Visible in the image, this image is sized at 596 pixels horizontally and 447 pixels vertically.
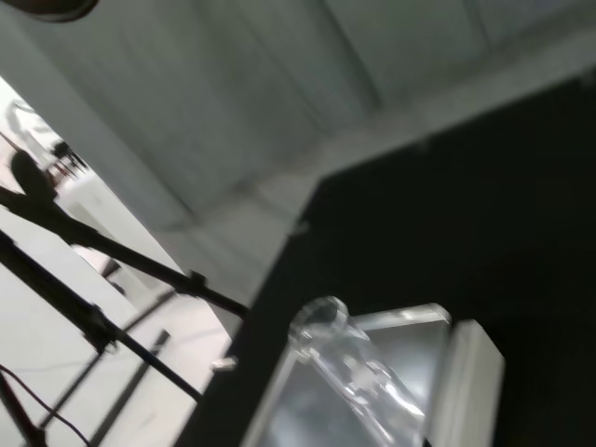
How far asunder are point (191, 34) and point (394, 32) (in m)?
0.38

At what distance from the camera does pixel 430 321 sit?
0.50 m

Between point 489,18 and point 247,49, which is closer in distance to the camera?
point 489,18

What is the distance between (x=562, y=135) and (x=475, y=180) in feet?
0.39

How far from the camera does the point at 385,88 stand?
39.54 inches

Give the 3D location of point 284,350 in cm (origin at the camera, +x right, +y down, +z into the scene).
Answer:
(-2.1, 16.5, 74.4)

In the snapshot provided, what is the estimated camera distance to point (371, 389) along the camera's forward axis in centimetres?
48.2

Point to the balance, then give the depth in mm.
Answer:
(466,372), 462 mm

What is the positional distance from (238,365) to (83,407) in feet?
6.86

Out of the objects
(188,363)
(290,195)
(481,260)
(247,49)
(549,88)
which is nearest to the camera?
(481,260)

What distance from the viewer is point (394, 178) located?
0.92 meters

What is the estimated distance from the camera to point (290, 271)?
89.9 centimetres

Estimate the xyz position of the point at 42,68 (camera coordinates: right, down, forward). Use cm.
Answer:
(-55.7, -33.7, 124.0)

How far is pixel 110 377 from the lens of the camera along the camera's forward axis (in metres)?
2.72

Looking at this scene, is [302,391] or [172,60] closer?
[302,391]

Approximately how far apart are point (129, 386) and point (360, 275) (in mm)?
2313

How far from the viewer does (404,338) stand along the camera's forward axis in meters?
0.51

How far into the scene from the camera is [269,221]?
133.1cm

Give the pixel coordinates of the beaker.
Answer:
(350, 368)
